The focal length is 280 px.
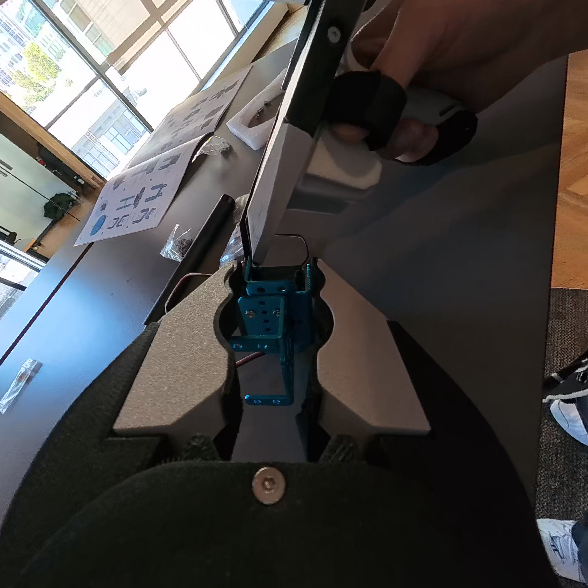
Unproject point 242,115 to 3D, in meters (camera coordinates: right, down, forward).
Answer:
(-0.076, -0.257, 0.393)

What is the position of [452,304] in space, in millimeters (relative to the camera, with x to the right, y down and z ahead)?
(78, 5, 145)

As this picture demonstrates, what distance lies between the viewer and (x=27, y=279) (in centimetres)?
265.7

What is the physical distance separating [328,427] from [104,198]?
642mm

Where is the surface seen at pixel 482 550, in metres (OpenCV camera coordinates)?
(0.028, 0.039, 0.045)

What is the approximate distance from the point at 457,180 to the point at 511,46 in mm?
64

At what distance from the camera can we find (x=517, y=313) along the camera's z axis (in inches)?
5.17

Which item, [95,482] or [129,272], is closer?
[95,482]

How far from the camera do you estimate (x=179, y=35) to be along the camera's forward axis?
363.9cm

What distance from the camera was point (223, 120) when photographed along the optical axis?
0.462 m

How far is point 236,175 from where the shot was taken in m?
0.333

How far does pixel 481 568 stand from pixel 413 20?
0.176 meters

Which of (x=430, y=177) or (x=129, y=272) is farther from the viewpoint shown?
(x=129, y=272)

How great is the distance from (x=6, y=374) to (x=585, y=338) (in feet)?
4.622

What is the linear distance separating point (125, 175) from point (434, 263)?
0.595 metres

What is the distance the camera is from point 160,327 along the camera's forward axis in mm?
89

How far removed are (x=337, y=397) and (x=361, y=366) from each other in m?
0.013

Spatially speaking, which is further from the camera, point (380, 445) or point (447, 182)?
point (447, 182)

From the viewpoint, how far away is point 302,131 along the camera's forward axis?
120 millimetres

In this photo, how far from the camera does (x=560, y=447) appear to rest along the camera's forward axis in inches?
32.25

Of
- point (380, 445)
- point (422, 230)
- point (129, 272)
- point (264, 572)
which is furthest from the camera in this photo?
point (129, 272)

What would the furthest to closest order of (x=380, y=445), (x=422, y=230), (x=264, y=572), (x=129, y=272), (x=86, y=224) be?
(x=86, y=224) → (x=129, y=272) → (x=422, y=230) → (x=380, y=445) → (x=264, y=572)

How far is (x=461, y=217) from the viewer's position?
16.7 centimetres
